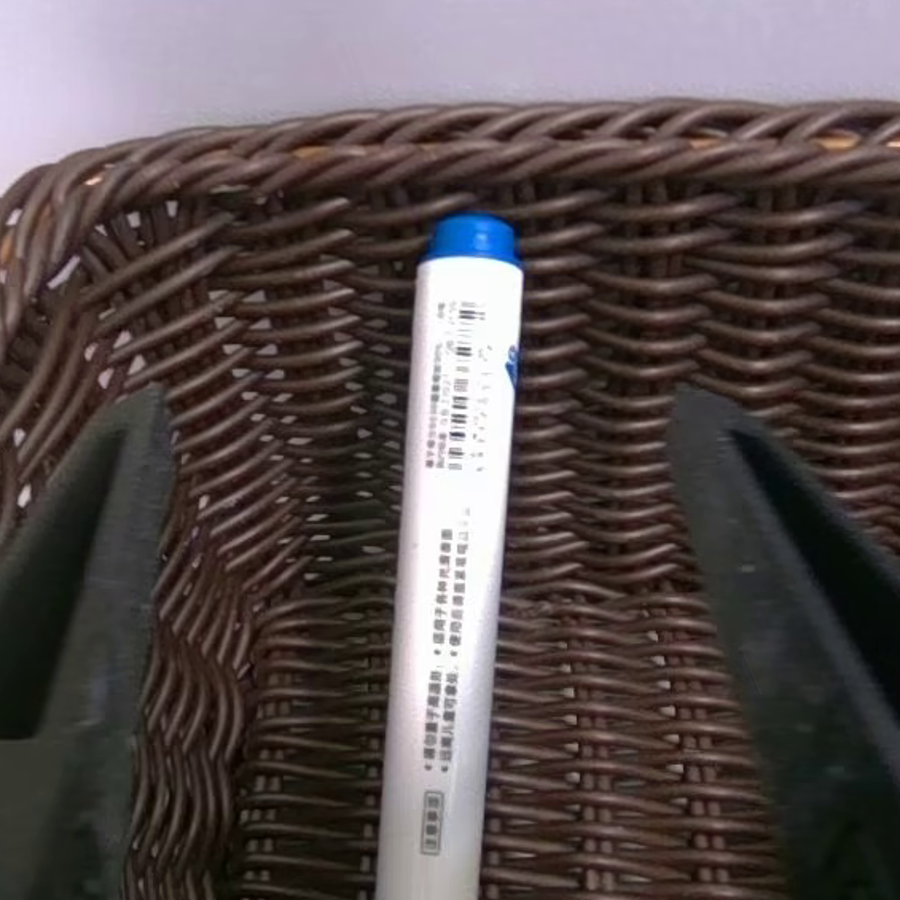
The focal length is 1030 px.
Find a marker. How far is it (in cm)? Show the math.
Pixel: (472, 282)
Opposite edges: (395, 607), (495, 614)
Apparent size = sqrt((495 - 395)**2 + (614 - 607)**2) = 100 px
True size ~ 1.5 cm
Depth = focal length * true size / apparent size = 1030 * 1.5 / 100 = 15.4 cm
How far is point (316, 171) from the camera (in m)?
0.163
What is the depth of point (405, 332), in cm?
18.4
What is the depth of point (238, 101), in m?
0.174
